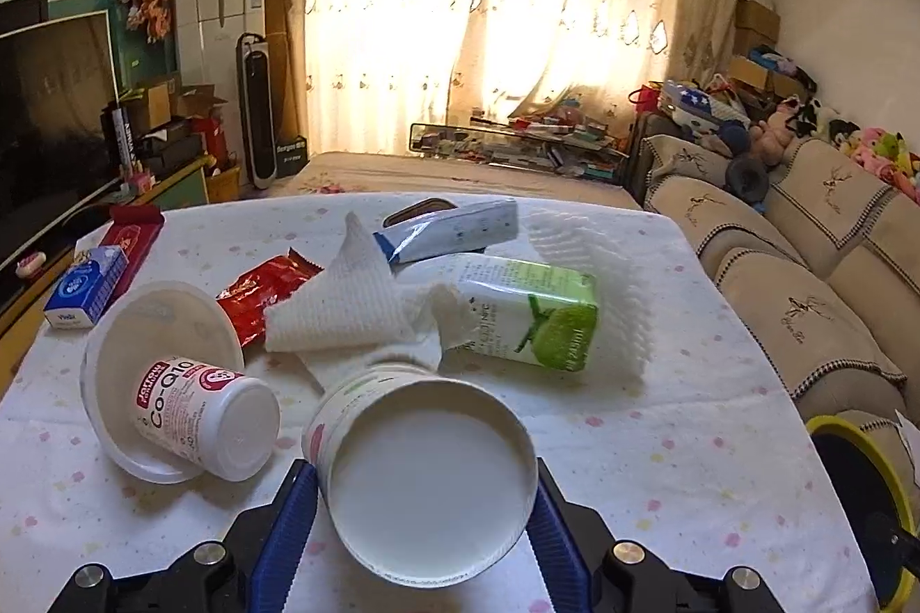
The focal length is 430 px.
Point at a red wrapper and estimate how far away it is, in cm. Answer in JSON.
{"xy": [278, 276], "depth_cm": 28.4}
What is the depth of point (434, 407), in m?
0.106
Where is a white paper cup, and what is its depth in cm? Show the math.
Pixel: (425, 465)
Edge pixels: (329, 511), (525, 429)
Span in the image = sqrt((525 - 329)^2 + (511 - 429)^2) = 212 px
True span: about 5.3 cm
Distance from the camera = focal length * true span / span in the image = 430 * 5.3 / 212 = 10.8 cm
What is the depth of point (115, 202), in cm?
132.4
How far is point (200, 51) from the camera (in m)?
1.642
